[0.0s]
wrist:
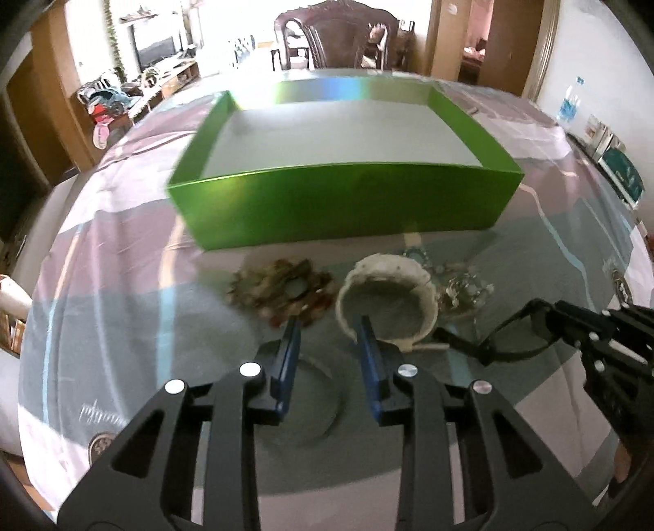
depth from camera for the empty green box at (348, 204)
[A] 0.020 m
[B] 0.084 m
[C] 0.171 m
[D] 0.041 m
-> C
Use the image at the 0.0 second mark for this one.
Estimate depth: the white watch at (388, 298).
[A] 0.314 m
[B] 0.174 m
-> B
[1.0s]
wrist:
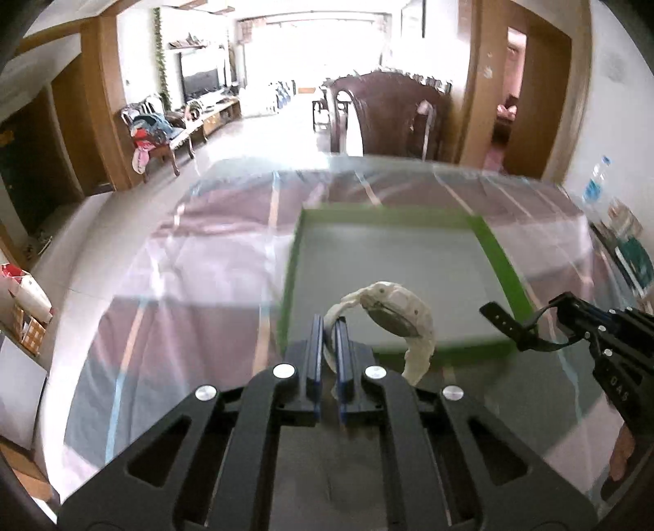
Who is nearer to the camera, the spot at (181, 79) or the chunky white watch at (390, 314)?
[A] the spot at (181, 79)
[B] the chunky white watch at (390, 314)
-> B
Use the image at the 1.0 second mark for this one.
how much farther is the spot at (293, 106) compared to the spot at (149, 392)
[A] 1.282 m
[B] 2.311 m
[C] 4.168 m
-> C
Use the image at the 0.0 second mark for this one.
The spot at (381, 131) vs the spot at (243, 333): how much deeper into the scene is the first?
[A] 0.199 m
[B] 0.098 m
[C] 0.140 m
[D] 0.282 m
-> C
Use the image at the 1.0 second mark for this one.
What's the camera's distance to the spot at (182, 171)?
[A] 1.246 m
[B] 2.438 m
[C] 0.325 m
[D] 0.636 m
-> B
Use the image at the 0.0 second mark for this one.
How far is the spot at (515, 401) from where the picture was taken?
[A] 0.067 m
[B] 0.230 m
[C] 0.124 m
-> C
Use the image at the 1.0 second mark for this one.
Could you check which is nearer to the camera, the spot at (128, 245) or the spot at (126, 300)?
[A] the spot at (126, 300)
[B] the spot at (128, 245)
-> A
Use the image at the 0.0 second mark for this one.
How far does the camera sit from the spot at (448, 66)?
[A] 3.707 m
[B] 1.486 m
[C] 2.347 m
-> B
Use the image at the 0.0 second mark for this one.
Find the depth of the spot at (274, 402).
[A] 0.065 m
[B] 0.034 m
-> A
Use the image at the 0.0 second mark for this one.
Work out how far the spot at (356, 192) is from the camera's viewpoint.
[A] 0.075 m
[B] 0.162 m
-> B
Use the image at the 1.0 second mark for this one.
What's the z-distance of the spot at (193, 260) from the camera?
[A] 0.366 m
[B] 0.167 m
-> A
